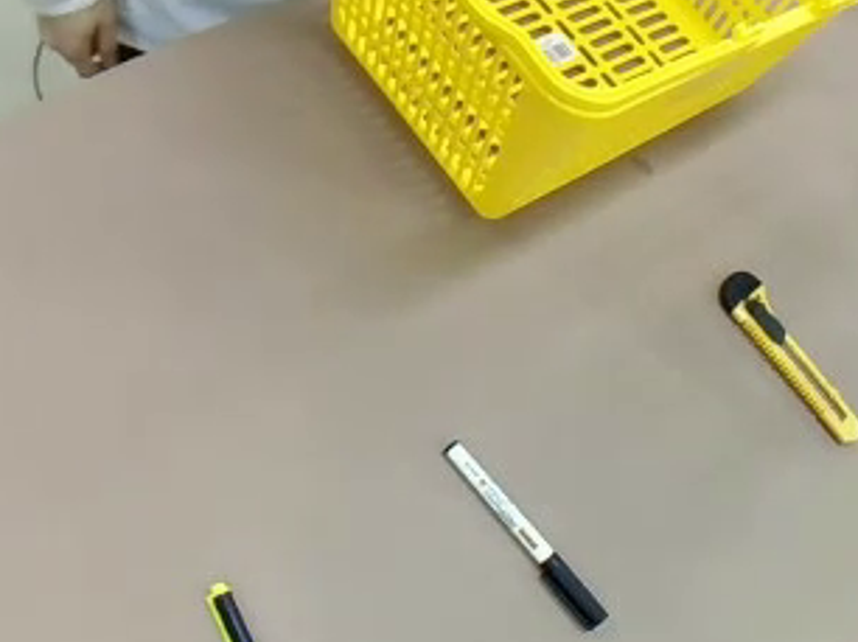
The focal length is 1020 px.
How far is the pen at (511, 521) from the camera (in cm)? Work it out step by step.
True size ~ 13.7 cm
Edges: (447, 446), (598, 623)
Size in pixels = sqrt((598 - 447)**2 + (623 - 446)**2) = 233 px
Distance from the camera = focal length * true size / size in pixels = 1020 * 13.7 / 233 = 60.0 cm
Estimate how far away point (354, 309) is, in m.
0.611
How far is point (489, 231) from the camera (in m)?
0.656
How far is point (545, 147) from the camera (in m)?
0.545
